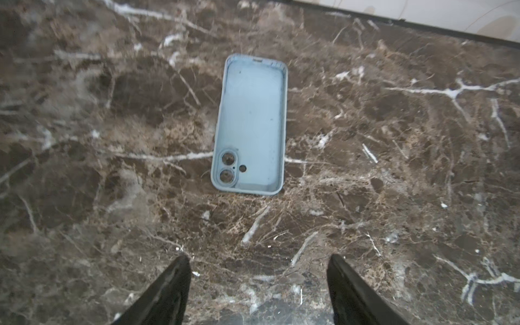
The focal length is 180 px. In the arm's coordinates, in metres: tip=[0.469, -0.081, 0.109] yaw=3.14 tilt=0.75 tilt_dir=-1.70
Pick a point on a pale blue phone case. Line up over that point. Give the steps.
Pale blue phone case: at (250, 133)
Going straight down, the gripper lands at: (245, 244)
Error right in the picture ≈ 0.005 m
Error up in the picture ≈ 0.108 m
Picture right, in the arm's axes = (cos(yaw), sin(yaw)) = (cos(3.14), sin(3.14)) = (-1.000, 0.002)
Picture up, in the arm's axes = (-sin(yaw), cos(yaw)) = (-0.002, -1.000)
Move = error right × picture right + error up × picture up = 0.005 × (-1.000, 0.002) + 0.108 × (-0.002, -1.000) = (-0.005, -0.108) m
New position = tip + move = (0.469, -0.081) + (-0.005, -0.108) = (0.464, -0.189) m
Length of the move = √((-0.005)² + (-0.108)²) = 0.108 m
Lined up before moving (within 0.02 m)? 0.108 ≥ 0.02, so no
